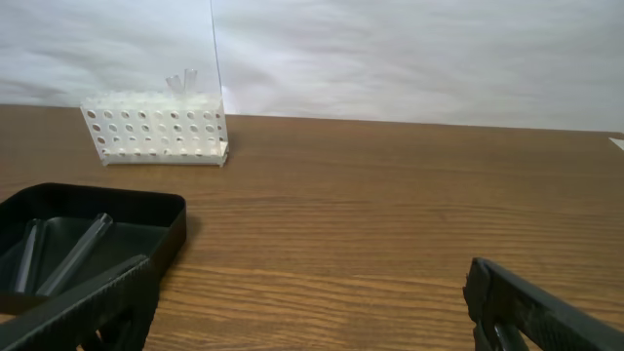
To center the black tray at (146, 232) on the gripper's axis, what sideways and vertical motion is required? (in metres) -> left 0.184 metres, then down 0.143 metres
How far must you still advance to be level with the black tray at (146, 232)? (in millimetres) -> around 202 millimetres
